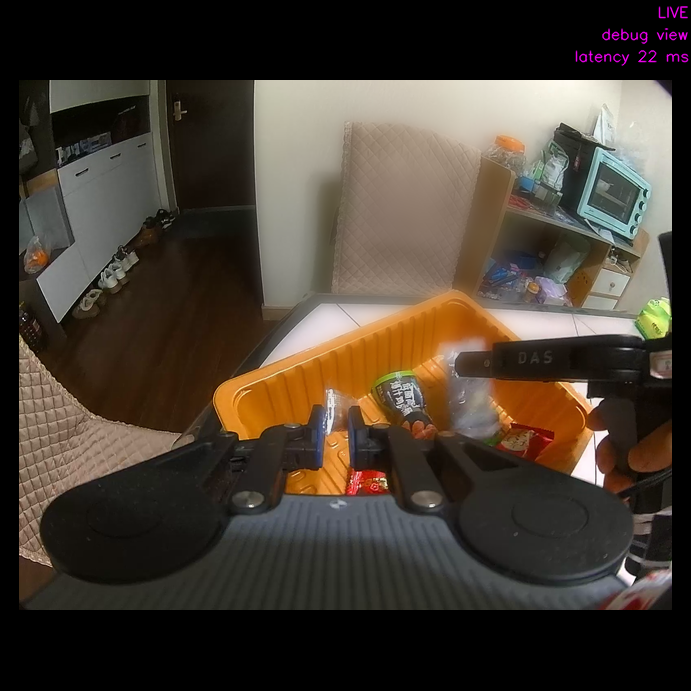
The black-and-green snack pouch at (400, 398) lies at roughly 27 centimetres from the camera.
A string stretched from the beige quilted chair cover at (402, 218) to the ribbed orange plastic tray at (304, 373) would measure 81 centimetres.
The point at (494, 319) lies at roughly 29 centimetres from the camera.
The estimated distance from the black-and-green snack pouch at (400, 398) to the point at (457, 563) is 23 centimetres.
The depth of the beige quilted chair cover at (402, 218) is 90 centimetres.
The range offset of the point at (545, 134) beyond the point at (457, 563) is 78 centimetres.
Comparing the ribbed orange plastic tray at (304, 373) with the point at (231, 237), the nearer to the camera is the ribbed orange plastic tray at (304, 373).
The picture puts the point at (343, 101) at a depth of 81 centimetres.
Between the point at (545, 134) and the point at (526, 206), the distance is 56 centimetres.
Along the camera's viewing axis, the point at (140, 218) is 197 centimetres out.
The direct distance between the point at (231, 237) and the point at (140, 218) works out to 87 centimetres.
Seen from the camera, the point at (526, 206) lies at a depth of 72 centimetres.
